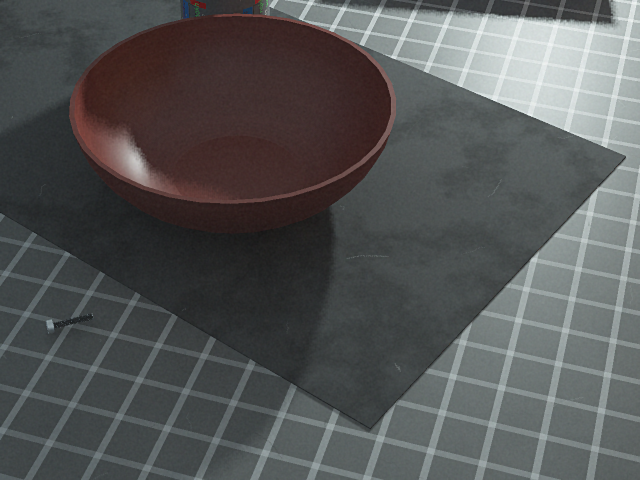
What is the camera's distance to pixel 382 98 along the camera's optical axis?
0.751 meters

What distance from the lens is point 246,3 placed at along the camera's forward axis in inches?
32.58

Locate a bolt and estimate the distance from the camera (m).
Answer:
(67, 322), 0.668 m

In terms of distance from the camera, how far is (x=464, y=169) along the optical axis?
0.780 m

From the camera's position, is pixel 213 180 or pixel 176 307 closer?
pixel 176 307

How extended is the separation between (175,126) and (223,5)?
0.306 ft

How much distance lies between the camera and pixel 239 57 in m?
0.809

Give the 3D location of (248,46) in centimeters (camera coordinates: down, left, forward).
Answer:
(-12.6, 4.7, 80.7)

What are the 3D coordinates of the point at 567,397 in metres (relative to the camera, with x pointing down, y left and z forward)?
(0.082, -0.128, 0.641)

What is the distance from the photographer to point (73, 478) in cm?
59.6

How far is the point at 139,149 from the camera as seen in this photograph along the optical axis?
2.525 feet

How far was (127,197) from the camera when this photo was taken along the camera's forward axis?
2.250 ft

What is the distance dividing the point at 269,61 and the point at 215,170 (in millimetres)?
89

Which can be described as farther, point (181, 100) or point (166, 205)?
point (181, 100)

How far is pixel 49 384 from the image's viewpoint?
2.102 feet

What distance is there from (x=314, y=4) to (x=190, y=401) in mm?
398

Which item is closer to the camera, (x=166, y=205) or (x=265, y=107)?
(x=166, y=205)

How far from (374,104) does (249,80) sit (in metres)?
0.097
